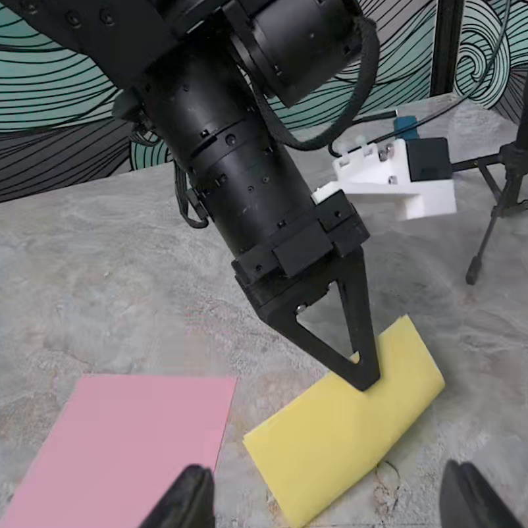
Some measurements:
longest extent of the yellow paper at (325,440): 12 centimeters
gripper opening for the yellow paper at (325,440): 6 centimeters
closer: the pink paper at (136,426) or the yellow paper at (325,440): the yellow paper
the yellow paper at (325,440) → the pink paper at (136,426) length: 14 centimeters
